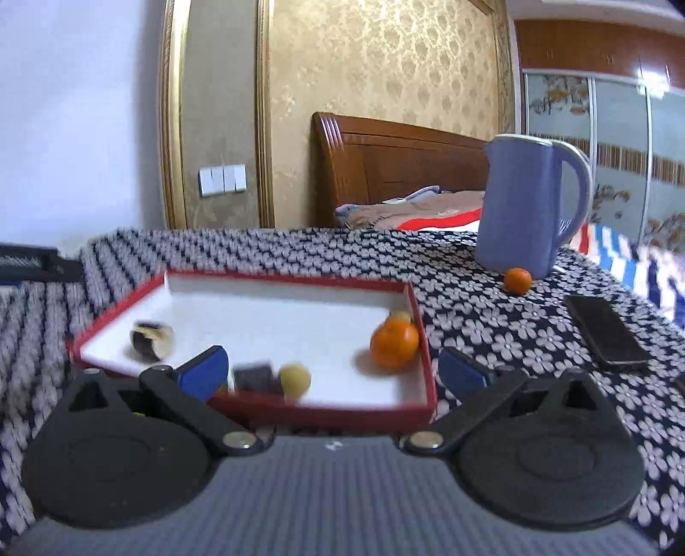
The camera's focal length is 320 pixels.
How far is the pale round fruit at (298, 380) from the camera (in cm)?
25.0
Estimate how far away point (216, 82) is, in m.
0.932
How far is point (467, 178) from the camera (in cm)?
192.6
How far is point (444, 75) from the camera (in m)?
1.717
